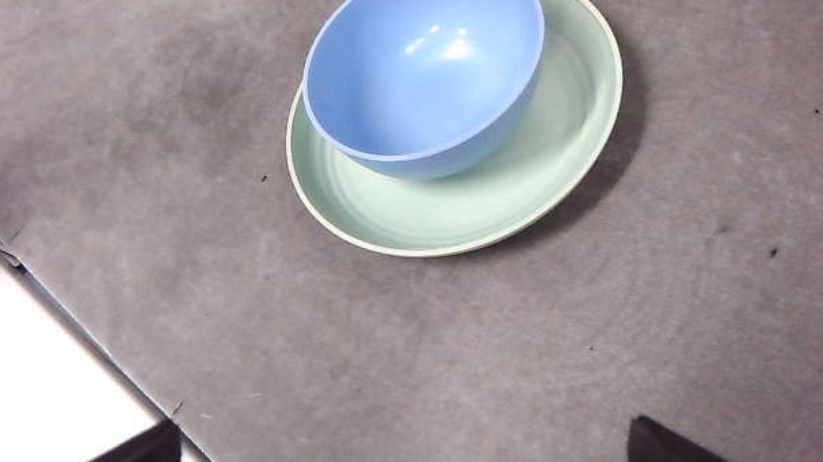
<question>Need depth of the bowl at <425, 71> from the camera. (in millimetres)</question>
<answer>383</answer>
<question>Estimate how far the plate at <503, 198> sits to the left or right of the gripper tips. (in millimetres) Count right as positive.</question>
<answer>+56</answer>
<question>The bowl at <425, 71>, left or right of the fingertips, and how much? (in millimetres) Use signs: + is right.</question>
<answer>+13</answer>
